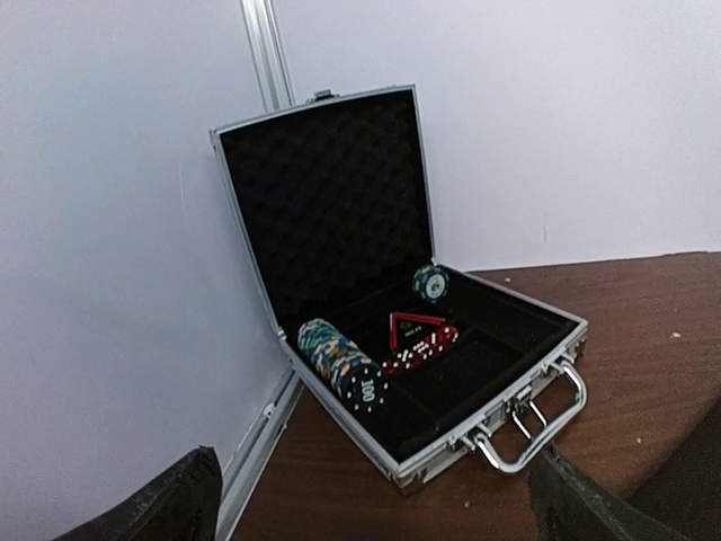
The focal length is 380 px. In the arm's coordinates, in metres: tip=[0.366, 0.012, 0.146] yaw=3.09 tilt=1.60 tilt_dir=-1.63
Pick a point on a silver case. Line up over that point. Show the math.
Silver case: at (471, 436)
Spot straight below the gripper: below the picture
Error right in the picture ≈ 0.043 m
Error up in the picture ≈ 0.101 m
Picture right, in the arm's axes = (cos(yaw), sin(yaw)) = (cos(3.09), sin(3.09)) = (-0.999, 0.052)
Picture up, in the arm's axes = (-sin(yaw), cos(yaw)) = (-0.052, -0.999)
Move = error right × picture right + error up × picture up = 0.043 × (-0.999, 0.052) + 0.101 × (-0.052, -0.999) = (-0.048, -0.099) m
Target = tip + move = (0.366, 0.012) + (-0.048, -0.099) = (0.318, -0.087) m
Distance to move = √((-0.048)² + (-0.099)²) = 0.110 m
Already lined up (within 0.02 m)? 0.110 ≥ 0.02, so no
